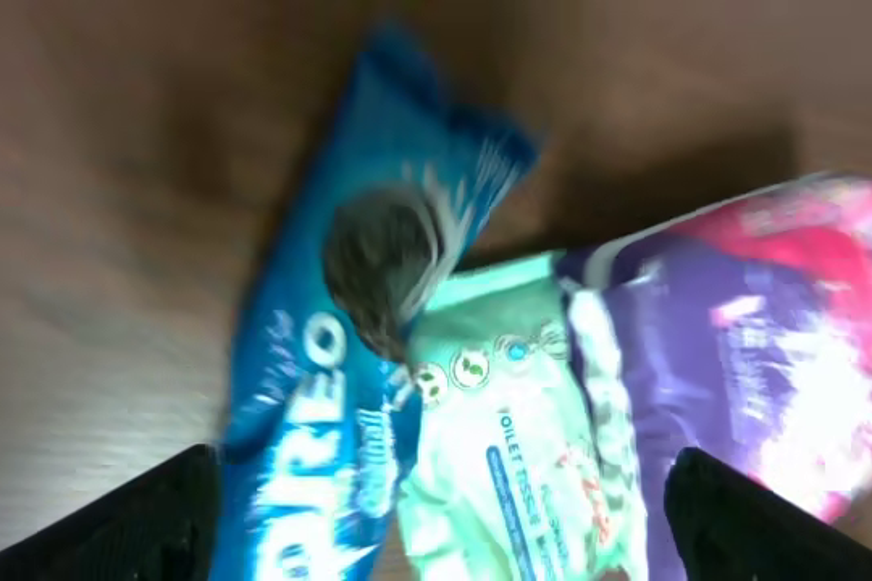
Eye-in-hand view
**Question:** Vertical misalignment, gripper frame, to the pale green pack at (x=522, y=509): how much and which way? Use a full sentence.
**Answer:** Viewed through the wrist-mounted camera, the pale green pack at (x=522, y=509) is displaced vertically from the gripper's boresight by 6.7 cm down.

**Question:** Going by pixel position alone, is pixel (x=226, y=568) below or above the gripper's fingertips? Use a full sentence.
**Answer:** Pixel (x=226, y=568) appears below the gripper's fingertips in the image.

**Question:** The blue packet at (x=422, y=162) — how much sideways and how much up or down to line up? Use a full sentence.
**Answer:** The alignment correction needed for the blue packet at (x=422, y=162) in the tool frame is 0.4 cm to the left and 4.1 cm up.

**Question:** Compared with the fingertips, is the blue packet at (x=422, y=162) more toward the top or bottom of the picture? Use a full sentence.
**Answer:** The blue packet at (x=422, y=162) is nearer the top of the picture than the fingertips.

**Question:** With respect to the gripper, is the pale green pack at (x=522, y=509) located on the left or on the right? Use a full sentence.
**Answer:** The pale green pack at (x=522, y=509) is positioned to the gripper's right.

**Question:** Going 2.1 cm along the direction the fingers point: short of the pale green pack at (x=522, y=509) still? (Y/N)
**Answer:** Y

